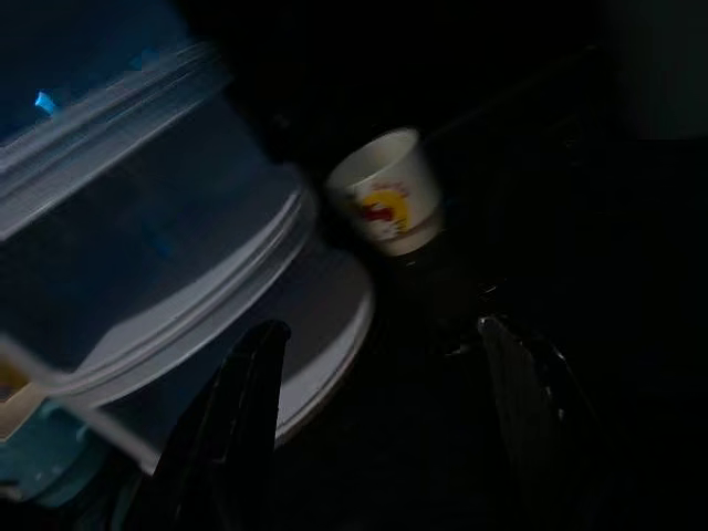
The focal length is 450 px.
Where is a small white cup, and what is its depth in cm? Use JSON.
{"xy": [384, 188], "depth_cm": 36.7}
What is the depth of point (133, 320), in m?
0.301
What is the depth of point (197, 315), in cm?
27.2
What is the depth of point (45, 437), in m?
0.353
